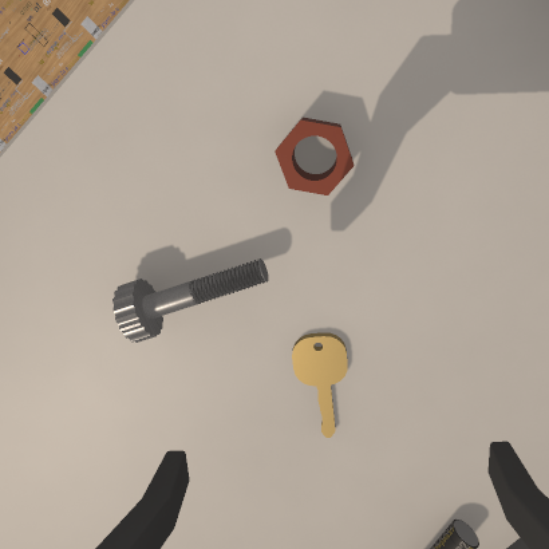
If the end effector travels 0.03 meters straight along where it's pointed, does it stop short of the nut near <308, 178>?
yes

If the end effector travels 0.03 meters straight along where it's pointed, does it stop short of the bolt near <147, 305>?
yes

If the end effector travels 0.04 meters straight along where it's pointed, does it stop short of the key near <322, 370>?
yes

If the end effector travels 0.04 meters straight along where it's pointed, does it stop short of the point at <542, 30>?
yes

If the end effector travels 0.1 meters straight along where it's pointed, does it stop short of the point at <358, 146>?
no

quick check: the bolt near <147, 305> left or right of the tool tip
left

